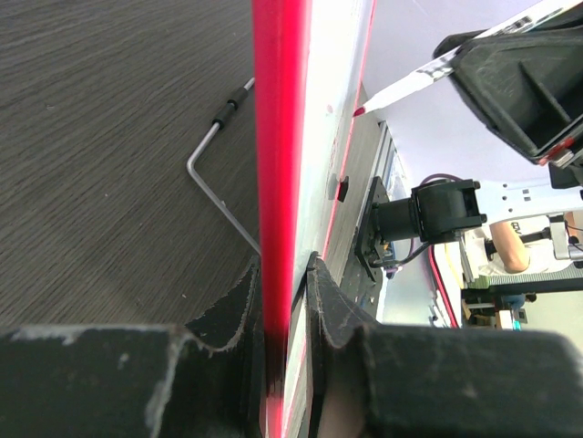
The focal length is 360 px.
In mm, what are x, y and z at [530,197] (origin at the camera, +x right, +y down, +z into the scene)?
(319, -31, 474)

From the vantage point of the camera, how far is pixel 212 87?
0.285 meters

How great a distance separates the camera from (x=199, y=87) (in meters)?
0.271

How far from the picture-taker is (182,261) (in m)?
0.228

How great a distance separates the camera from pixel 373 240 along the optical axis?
20.93 inches

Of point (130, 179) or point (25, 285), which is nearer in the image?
point (25, 285)

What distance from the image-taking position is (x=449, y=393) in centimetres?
3.1

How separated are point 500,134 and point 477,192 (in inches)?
11.62

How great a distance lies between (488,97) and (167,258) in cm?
20.3

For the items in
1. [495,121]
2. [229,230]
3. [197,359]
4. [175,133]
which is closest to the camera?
[197,359]

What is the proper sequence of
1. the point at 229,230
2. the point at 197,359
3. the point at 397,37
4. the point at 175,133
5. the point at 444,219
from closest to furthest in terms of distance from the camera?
1. the point at 197,359
2. the point at 175,133
3. the point at 229,230
4. the point at 444,219
5. the point at 397,37

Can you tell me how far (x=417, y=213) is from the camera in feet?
1.702

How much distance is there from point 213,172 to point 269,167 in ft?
0.711

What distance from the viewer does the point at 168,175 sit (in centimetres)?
23.1

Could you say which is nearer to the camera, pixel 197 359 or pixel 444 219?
pixel 197 359

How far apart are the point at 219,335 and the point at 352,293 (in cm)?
39.3

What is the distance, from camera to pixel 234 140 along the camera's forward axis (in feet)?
0.976

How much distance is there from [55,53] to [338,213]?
341 mm

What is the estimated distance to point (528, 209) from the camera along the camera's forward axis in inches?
18.59

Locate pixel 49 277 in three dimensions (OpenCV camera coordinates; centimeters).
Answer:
(-11.0, 2.6, 16.1)

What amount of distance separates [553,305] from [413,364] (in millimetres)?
3373

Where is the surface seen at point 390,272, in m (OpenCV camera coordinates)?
(0.163, 0.085, 0.595)

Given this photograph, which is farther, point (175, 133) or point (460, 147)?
point (460, 147)
